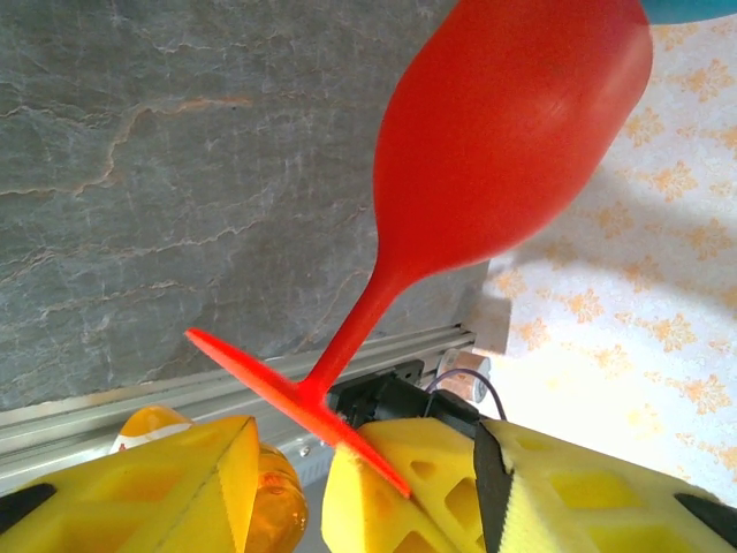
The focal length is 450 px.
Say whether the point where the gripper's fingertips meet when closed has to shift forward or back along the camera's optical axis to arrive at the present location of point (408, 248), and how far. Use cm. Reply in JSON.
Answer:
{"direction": "forward", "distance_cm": 4.6}

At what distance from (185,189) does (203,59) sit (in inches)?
2.98

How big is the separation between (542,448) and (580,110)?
0.104 metres

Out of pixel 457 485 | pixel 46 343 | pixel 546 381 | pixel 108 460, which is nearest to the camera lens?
pixel 108 460

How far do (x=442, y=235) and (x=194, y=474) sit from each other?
9.5cm

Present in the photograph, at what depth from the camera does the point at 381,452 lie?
0.117 meters

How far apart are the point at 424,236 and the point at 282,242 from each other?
9.20 inches

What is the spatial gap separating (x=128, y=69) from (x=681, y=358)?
0.763 meters

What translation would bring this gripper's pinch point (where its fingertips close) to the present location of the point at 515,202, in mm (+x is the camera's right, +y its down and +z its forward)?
(45, -57, 43)

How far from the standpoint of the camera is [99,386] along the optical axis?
0.268 m

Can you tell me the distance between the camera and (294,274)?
37.9 centimetres

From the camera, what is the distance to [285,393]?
114 millimetres

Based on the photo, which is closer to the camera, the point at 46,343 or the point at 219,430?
the point at 219,430

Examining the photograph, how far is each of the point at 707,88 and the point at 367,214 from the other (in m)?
0.564

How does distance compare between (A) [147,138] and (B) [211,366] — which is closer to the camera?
(A) [147,138]

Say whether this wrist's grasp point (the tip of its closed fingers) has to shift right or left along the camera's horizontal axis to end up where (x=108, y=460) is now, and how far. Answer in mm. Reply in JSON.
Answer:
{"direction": "left", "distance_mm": 44}

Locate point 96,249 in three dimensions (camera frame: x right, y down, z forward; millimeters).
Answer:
(-144, -15, 243)

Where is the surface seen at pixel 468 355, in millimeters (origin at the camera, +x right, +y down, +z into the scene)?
(167, 124, 720)

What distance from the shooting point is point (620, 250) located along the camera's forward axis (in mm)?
702

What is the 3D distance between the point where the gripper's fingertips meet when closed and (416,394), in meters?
0.443

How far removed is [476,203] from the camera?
0.135 m

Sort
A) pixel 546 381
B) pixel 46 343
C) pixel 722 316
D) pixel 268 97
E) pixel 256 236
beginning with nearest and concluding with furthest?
pixel 46 343 < pixel 268 97 < pixel 256 236 < pixel 722 316 < pixel 546 381

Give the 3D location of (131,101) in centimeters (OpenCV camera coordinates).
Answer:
(-12.1, -9.2, 23.6)

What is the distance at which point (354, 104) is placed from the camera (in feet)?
1.236

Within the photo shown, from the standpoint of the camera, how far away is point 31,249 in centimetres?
21.8

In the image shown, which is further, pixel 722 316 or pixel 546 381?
pixel 546 381

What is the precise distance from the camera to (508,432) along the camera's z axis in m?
0.083
